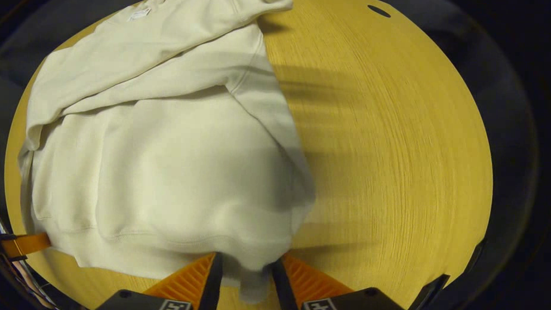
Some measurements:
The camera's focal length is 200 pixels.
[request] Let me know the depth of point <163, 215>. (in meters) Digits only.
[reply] 0.110
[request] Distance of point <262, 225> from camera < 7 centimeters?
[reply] No
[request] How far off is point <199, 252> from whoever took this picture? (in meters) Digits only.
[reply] 0.113
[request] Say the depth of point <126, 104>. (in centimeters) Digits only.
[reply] 12.5
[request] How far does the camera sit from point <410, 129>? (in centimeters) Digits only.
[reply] 16.3
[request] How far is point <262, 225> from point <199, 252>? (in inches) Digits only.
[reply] 2.1
